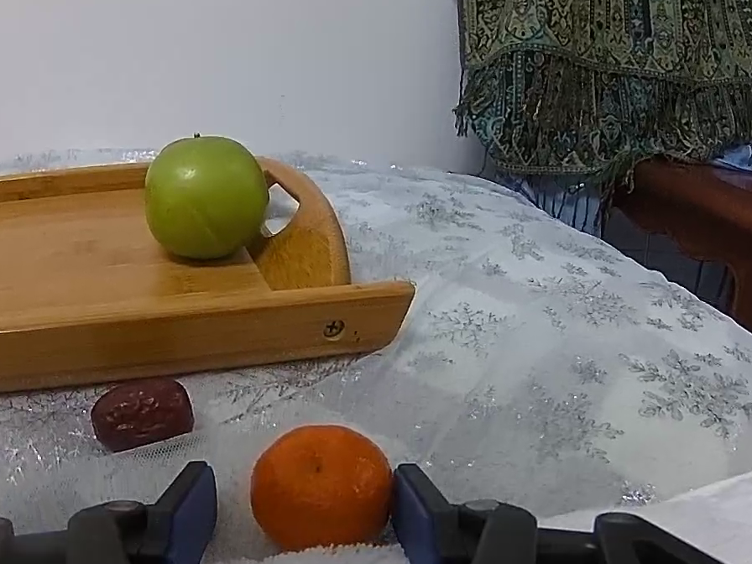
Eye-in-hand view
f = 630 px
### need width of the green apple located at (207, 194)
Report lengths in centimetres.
5.7 centimetres.

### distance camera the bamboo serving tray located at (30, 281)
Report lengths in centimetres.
27.4 centimetres.

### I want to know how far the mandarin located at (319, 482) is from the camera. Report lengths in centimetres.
13.2 centimetres.

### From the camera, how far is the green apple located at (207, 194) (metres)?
0.268 metres.

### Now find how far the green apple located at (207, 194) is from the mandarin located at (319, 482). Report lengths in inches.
6.7 inches.

